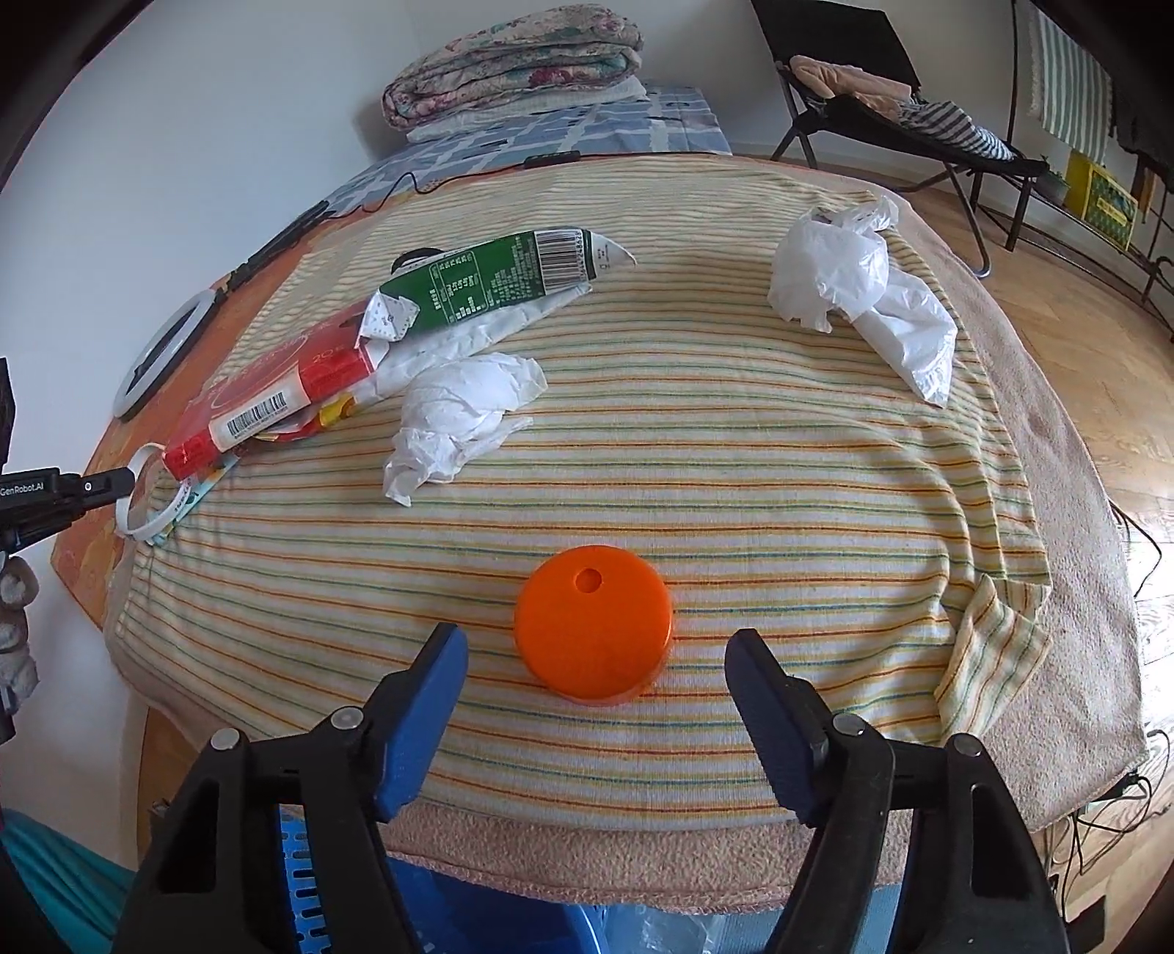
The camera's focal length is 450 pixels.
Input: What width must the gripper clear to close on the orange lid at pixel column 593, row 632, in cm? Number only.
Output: 4.5
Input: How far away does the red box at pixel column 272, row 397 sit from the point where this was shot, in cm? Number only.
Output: 18.0
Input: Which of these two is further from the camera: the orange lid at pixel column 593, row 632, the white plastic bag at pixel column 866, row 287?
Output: white plastic bag
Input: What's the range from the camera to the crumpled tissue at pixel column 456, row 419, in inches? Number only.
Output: 6.2
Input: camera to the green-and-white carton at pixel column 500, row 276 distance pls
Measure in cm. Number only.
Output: 19.7
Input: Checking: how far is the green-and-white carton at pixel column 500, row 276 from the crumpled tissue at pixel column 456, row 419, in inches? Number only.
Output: 3.6
